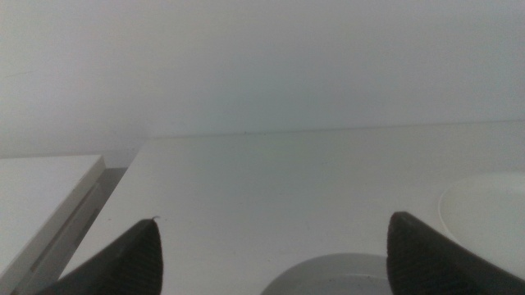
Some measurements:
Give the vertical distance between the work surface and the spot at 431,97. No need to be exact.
0.05 m
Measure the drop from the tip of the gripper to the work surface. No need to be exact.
0.18 m
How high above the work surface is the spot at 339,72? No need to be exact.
0.10 m
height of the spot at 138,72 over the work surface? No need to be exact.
0.12 m
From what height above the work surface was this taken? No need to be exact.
0.27 m
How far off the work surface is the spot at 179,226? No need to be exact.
0.00 m
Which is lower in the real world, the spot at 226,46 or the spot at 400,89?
The spot at 400,89
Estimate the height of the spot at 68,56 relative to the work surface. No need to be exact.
0.15 m
